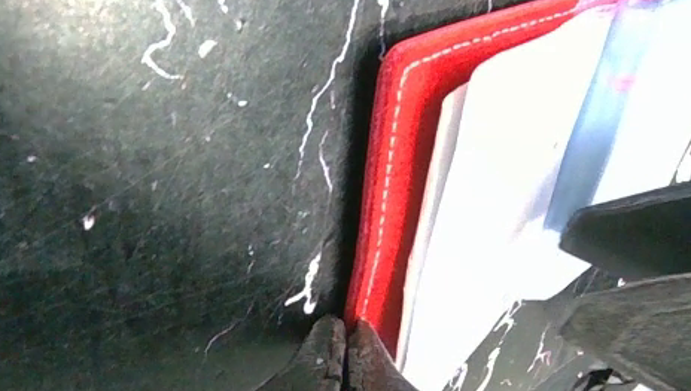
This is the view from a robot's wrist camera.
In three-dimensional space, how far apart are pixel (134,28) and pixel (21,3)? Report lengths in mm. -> About 14 millimetres, straight-line.
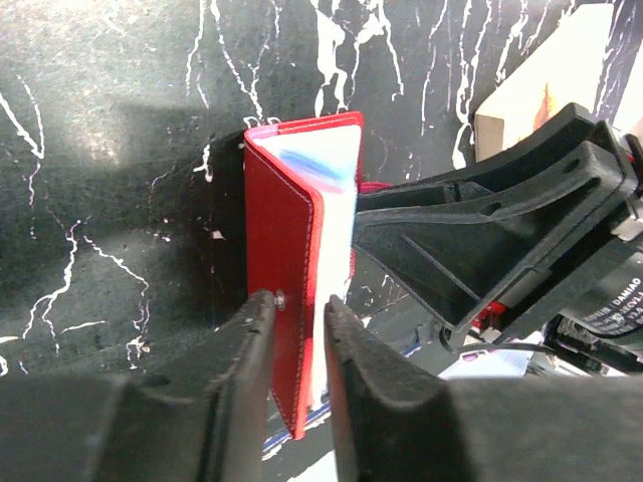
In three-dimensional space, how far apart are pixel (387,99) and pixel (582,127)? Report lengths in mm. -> About 103 millimetres, straight-line.
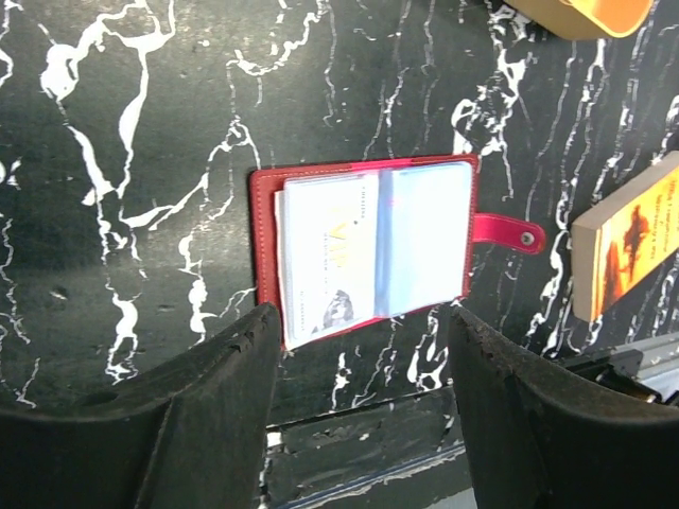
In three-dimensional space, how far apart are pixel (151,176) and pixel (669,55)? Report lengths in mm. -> About 452 millimetres, straight-line.
